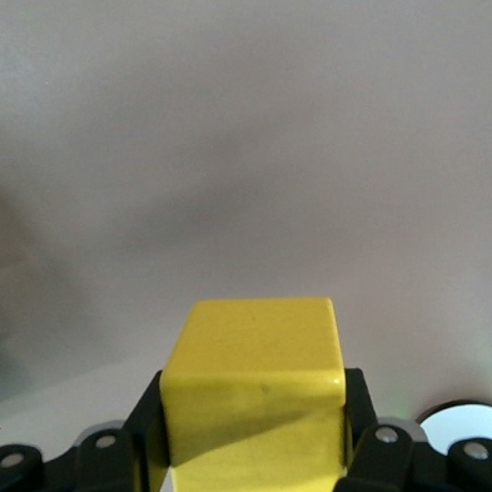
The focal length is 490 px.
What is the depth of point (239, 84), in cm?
45.3
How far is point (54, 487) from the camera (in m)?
0.105
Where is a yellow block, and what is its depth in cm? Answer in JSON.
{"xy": [253, 388], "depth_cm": 12.1}
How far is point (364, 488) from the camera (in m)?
0.089
